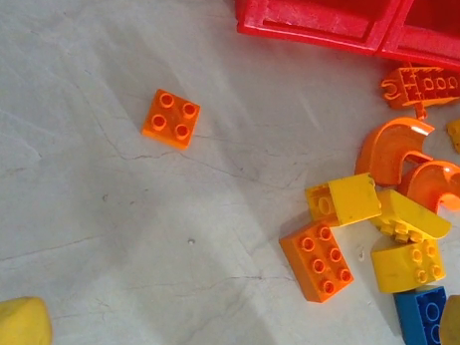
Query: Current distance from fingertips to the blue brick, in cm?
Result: The straight-line distance between the gripper tips and the blue brick is 24.3 cm.
